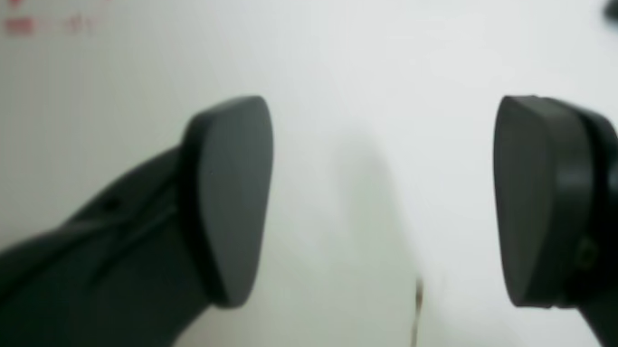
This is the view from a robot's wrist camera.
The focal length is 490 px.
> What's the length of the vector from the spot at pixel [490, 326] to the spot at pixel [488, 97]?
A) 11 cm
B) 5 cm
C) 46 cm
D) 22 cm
A
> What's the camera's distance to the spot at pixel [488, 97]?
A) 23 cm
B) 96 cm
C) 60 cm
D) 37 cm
A
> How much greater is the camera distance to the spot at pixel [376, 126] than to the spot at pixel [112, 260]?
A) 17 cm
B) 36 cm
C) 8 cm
A
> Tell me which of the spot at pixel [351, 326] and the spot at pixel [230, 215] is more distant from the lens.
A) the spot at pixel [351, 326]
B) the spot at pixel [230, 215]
A
